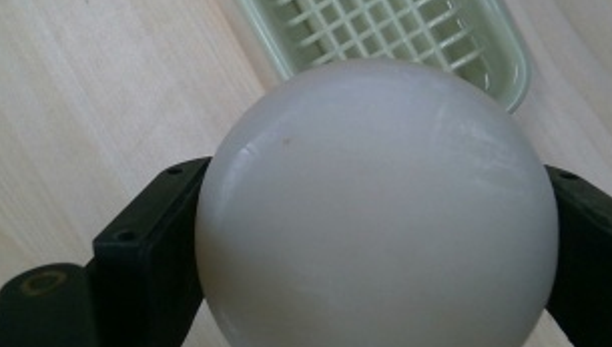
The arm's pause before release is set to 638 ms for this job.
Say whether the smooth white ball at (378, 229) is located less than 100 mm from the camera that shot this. yes
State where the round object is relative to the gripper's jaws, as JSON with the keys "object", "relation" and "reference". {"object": "round object", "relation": "between", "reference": "gripper jaws"}
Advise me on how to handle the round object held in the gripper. Keep a steady, even grip on both sides of it, because its smooth, curved surface could slip.
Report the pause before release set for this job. The pause before release is set to 638 ms.
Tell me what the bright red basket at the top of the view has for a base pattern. The basket is pale green, with a grid pattern.
